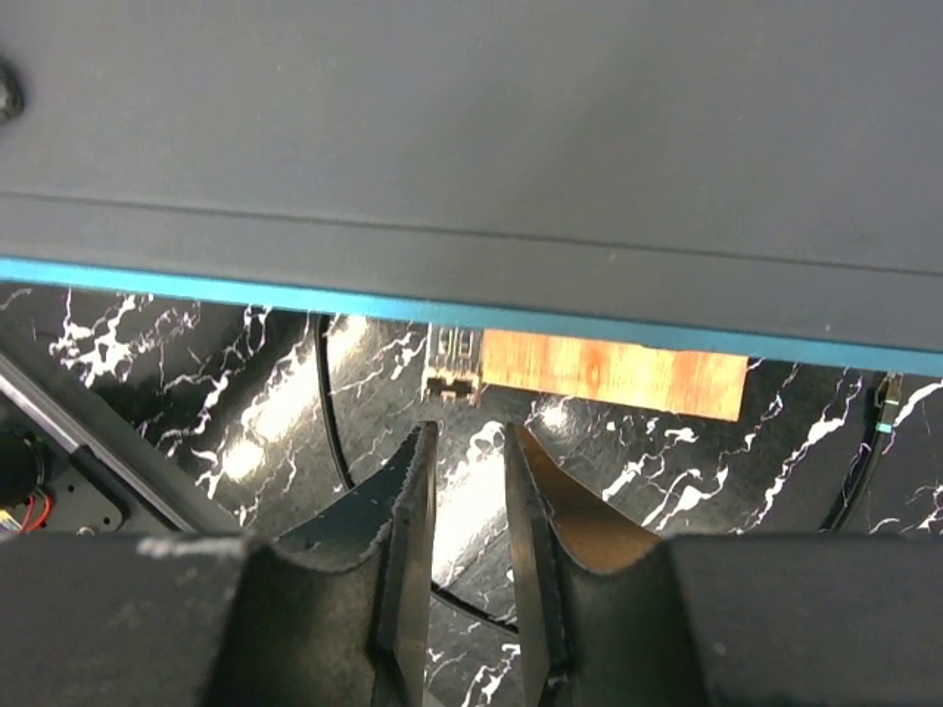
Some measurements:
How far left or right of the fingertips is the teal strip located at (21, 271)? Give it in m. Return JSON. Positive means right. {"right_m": -0.111}
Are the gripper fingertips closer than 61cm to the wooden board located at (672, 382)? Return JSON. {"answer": true}
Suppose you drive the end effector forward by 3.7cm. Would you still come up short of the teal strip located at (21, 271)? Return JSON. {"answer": false}
